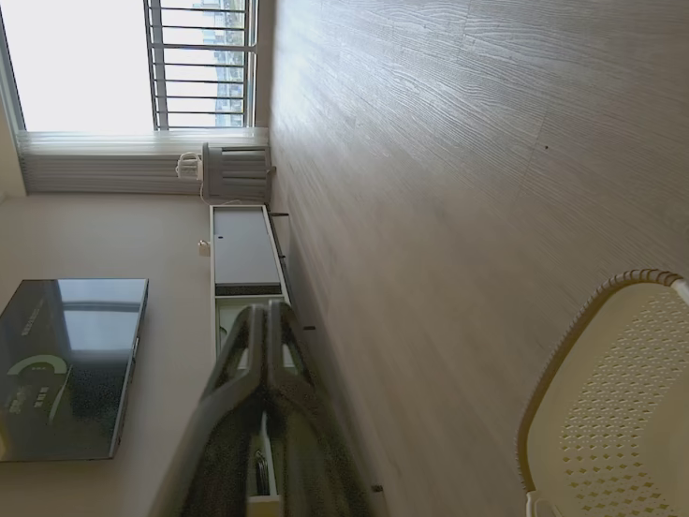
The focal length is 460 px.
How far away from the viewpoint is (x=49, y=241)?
9.826ft

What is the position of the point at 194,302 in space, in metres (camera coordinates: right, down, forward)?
(-0.860, 0.260, 2.575)

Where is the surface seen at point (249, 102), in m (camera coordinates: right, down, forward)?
(-0.762, -1.261, 3.638)

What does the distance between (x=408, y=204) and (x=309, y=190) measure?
119.7 cm

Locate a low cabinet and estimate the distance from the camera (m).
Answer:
(243, 251), 2.309 m

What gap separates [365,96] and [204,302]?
63.21 inches

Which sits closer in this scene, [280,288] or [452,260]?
[452,260]

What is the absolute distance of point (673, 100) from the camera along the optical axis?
540 millimetres

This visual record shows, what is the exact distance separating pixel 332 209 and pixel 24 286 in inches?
75.61

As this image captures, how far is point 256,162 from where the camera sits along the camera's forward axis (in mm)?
3514

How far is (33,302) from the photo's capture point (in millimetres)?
2320

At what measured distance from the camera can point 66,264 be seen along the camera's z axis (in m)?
2.776

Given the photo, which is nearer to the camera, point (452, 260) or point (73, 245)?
point (452, 260)

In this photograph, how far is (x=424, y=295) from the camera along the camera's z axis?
1141mm

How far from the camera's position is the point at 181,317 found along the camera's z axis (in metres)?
2.455

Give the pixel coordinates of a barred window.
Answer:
(115, 26)

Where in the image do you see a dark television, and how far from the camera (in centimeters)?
[38, 370], 195.3 centimeters

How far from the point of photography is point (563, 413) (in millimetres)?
521

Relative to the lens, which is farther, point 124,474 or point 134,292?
point 134,292

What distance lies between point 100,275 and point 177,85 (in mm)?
1854
